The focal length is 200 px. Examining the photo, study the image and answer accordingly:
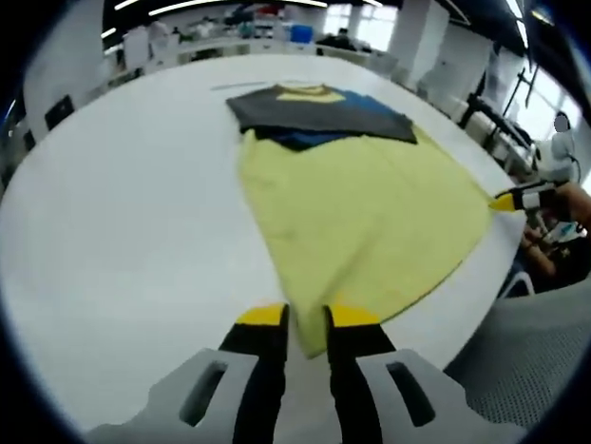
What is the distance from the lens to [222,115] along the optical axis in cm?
26.4

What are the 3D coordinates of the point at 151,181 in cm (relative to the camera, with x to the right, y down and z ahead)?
(-15.4, -4.3, 17.3)

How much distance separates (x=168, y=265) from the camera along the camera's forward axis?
0.126 meters

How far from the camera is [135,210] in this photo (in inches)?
5.87

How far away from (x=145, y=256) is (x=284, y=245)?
0.113 meters

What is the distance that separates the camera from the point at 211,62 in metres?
0.595

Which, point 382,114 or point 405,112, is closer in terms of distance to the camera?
point 382,114

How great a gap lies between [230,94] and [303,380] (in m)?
0.435

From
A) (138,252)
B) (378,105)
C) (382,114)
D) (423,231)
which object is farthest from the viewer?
(378,105)

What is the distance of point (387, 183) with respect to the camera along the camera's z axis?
20.1cm

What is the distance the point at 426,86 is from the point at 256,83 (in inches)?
145.52

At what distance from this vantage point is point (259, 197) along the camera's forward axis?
0.171 meters

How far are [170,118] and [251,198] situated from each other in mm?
248

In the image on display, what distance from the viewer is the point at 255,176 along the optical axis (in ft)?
0.604

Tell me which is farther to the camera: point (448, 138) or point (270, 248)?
point (448, 138)

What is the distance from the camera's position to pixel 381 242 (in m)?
0.156

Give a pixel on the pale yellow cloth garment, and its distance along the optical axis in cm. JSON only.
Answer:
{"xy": [357, 215], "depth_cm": 17.0}

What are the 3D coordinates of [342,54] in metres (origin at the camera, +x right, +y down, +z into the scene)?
(0.634, -2.360, 2.068)
